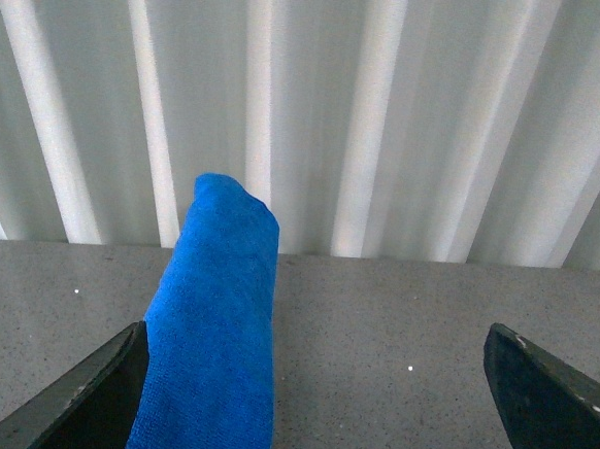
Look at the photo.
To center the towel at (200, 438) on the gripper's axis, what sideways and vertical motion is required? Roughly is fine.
Left by 5 centimetres and down by 14 centimetres.

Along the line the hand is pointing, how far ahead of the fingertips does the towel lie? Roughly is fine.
About 7 centimetres.

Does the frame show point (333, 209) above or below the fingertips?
Above.

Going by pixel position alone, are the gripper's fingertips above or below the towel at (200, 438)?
Above.

